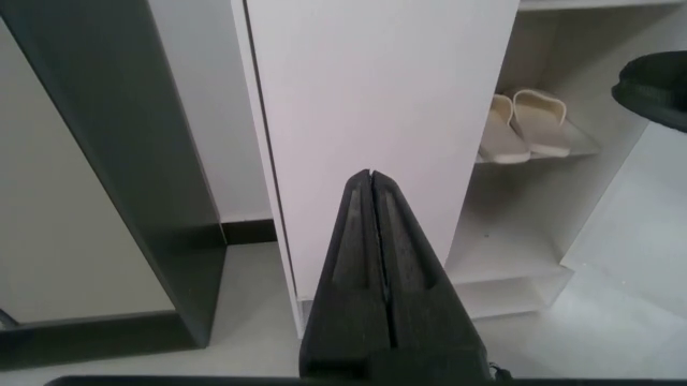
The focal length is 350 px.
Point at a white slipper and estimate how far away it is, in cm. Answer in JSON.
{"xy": [538, 106], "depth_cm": 56.5}
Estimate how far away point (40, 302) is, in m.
0.514
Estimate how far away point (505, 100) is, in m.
0.549
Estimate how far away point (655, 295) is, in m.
0.542
